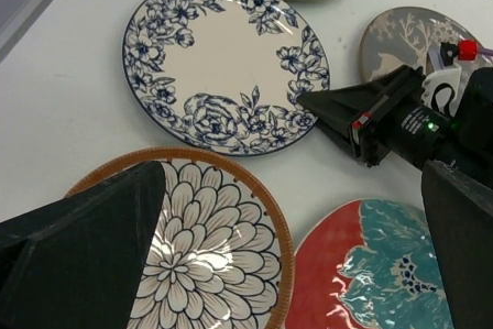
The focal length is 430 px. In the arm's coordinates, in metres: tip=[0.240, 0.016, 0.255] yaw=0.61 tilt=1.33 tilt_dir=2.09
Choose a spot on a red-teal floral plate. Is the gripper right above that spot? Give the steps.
Red-teal floral plate: pixel (372, 304)
Where the gripper would land: (210, 258)
Offset right in the image ≈ 0.154 m
Offset up in the image ≈ -0.037 m
Image right, in the arm's axes = (cos(yaw), sin(yaw)) = (cos(0.61), sin(0.61)) = (0.820, 0.573)
Image up, in the arm's axes = (-sin(yaw), cos(yaw)) = (-0.573, 0.820)
Move = offset right × image right + offset up × image up = 0.154 × (0.820, 0.573) + (-0.037) × (-0.573, 0.820) = (0.147, 0.058) m
New position = tip + move = (0.240, 0.016) + (0.147, 0.058) = (0.387, 0.074) m
Distance to move = √(0.147² + 0.058²) = 0.158 m
Lined up (within 0.02 m)? 0.158 ≥ 0.02, so no
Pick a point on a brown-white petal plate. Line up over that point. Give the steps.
Brown-white petal plate: pixel (190, 271)
Where the gripper would land: (210, 258)
Offset right in the image ≈ -0.015 m
Offset up in the image ≈ -0.011 m
Image right, in the arm's axes = (cos(yaw), sin(yaw)) = (cos(0.61), sin(0.61)) = (0.820, 0.573)
Image up, in the arm's axes = (-sin(yaw), cos(yaw)) = (-0.573, 0.820)
Move = offset right × image right + offset up × image up = -0.015 × (0.820, 0.573) + (-0.011) × (-0.573, 0.820) = (-0.006, -0.018) m
New position = tip + move = (0.240, 0.016) + (-0.006, -0.018) = (0.234, -0.002) m
Distance to move = √((-0.006)² + (-0.018)²) = 0.019 m
Lined up before the move (within 0.02 m)? 0.019 < 0.02, so yes
